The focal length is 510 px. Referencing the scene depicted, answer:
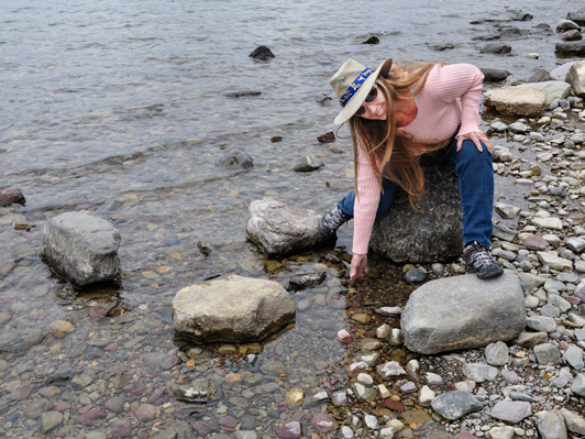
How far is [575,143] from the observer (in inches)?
270

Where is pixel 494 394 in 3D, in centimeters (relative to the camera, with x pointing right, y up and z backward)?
(127, -110, -321)

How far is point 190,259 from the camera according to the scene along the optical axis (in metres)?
5.00

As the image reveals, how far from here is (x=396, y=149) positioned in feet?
13.5

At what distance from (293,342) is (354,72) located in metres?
2.07

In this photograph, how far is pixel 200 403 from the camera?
131 inches

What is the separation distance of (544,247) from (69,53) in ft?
40.9

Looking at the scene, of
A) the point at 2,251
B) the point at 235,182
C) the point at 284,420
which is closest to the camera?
the point at 284,420

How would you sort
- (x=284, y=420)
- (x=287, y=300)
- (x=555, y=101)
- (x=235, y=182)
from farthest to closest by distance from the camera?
(x=555, y=101) → (x=235, y=182) → (x=287, y=300) → (x=284, y=420)

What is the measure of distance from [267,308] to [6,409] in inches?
74.4

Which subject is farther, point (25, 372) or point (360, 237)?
point (360, 237)

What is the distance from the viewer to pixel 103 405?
130 inches

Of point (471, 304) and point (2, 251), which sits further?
point (2, 251)

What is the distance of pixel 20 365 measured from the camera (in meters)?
3.65

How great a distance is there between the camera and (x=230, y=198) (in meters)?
6.24

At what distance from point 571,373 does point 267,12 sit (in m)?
18.7

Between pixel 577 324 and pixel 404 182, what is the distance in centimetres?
172

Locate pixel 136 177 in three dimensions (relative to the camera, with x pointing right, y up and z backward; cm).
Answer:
(-210, 56, -677)

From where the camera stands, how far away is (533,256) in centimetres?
461

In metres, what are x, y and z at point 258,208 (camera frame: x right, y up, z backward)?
(-0.35, 0.11, -5.25)

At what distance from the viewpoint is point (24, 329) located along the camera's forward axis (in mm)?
4017

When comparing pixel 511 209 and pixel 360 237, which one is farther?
pixel 511 209

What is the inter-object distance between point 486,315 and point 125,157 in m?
5.61
